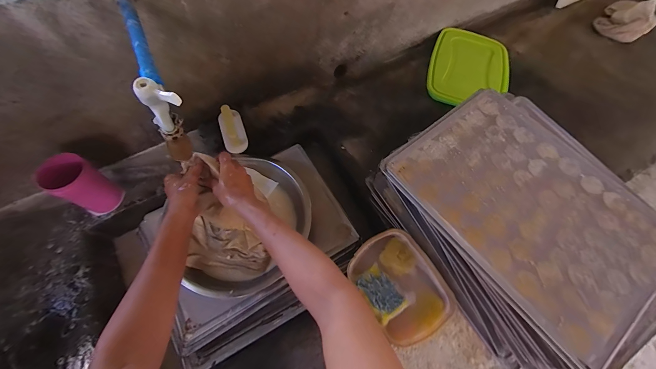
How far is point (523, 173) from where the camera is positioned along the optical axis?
563mm

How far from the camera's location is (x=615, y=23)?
3.063ft

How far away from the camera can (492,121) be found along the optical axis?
60.8 cm

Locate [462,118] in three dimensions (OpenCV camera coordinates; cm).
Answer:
(28.6, -13.9, 60.9)

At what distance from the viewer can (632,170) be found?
2.483ft

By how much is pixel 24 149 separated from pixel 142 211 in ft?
0.789

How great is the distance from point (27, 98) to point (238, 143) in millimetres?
381

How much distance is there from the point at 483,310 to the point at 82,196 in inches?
32.92

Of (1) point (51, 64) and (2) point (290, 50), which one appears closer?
(1) point (51, 64)

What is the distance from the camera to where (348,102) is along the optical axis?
845mm

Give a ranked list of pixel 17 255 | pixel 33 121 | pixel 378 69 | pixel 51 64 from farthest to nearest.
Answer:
1. pixel 378 69
2. pixel 17 255
3. pixel 33 121
4. pixel 51 64

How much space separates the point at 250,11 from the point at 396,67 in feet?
1.601

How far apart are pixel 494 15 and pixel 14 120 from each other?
4.405 feet

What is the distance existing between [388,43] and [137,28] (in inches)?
26.43

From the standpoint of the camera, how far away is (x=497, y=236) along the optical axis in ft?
1.675

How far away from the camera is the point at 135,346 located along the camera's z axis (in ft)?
1.157

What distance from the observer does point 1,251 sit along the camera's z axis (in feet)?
1.998

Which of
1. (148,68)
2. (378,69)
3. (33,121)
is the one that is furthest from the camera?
(378,69)

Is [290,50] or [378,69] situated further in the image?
[378,69]

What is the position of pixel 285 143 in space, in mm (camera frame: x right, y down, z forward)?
(-119, -115, 808)

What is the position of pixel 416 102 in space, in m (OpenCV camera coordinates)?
(0.259, -0.239, 0.837)

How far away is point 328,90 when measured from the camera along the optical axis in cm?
86.7

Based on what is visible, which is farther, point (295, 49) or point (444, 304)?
point (295, 49)
